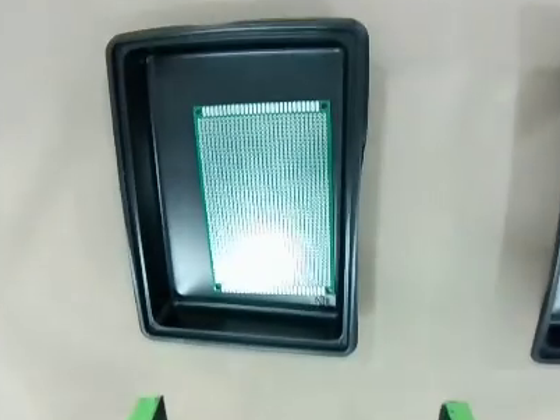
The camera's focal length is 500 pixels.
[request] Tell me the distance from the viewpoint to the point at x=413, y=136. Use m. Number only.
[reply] 0.27
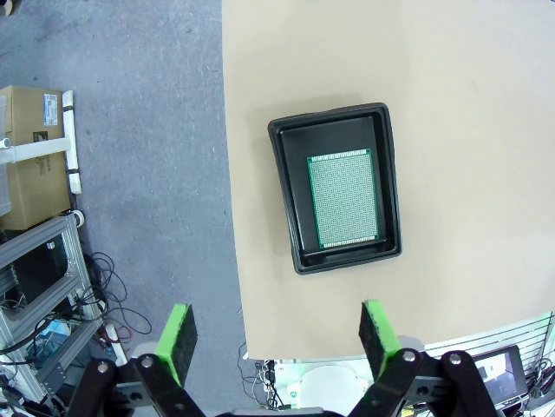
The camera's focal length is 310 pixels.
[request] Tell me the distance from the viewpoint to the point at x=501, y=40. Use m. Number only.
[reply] 0.32
